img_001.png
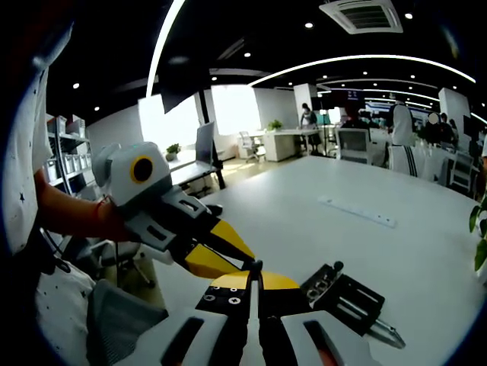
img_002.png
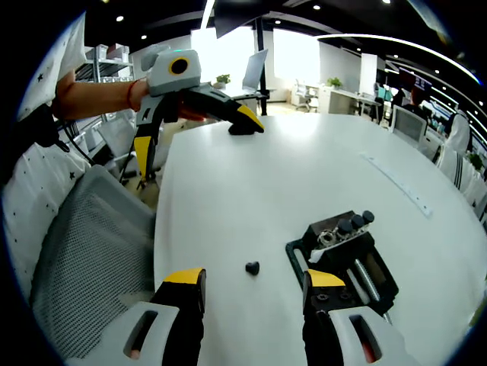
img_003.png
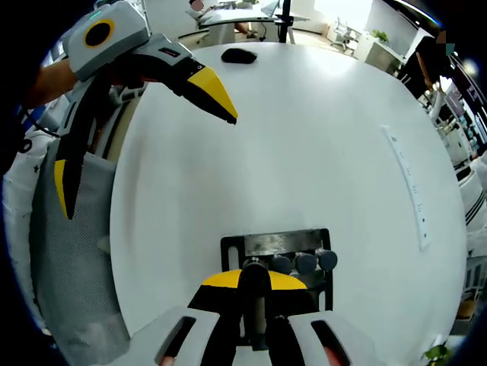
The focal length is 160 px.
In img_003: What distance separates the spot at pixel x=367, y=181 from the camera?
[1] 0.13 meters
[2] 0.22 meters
2
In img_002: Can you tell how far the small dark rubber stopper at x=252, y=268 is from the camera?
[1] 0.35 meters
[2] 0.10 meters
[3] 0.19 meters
3
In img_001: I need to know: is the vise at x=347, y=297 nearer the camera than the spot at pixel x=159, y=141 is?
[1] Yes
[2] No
1
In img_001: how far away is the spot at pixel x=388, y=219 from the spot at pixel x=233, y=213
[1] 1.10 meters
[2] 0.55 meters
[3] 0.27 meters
2
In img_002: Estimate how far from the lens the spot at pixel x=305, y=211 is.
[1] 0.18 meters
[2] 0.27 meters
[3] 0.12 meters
2
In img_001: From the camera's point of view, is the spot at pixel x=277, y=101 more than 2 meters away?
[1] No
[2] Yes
2
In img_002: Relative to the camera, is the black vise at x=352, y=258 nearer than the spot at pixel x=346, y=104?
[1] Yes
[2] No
1
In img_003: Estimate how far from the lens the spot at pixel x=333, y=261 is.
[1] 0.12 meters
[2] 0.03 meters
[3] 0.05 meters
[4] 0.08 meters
1
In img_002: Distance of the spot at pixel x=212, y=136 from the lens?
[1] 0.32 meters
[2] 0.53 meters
2
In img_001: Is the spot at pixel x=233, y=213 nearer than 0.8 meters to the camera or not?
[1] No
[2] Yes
2
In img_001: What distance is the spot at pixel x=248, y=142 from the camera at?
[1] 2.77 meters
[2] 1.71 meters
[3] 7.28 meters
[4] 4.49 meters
4
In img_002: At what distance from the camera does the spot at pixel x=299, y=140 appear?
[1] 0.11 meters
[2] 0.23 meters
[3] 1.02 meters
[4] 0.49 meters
4
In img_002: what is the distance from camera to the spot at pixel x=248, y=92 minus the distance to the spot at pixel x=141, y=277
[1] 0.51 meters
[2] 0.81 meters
1
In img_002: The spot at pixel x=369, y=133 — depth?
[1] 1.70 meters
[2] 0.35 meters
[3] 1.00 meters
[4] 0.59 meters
4
